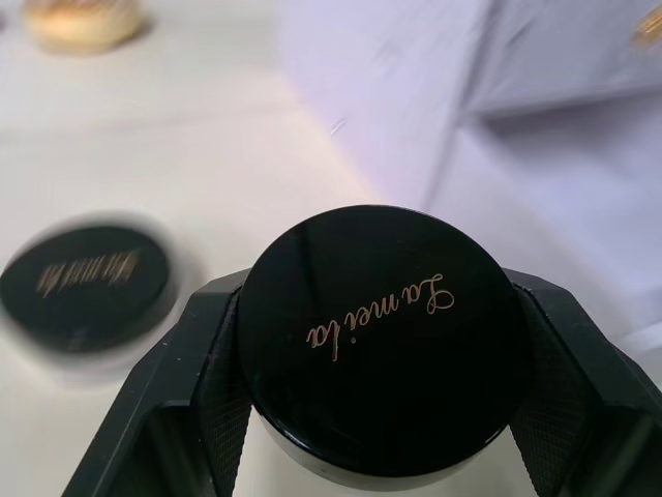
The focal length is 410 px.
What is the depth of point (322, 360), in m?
0.07
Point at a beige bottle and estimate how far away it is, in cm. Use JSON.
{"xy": [69, 26], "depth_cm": 28.9}
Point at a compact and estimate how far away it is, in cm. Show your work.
Location: (383, 335)
Edge pixels: (249, 390), (518, 300)
Span in the image = sqrt((518 - 249)**2 + (390 - 300)**2) = 284 px
True span ~ 4.9 cm
Depth = focal length * true span / span in the image = 410 * 4.9 / 284 = 7.1 cm
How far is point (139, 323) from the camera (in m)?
0.13
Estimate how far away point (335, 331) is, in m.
0.07
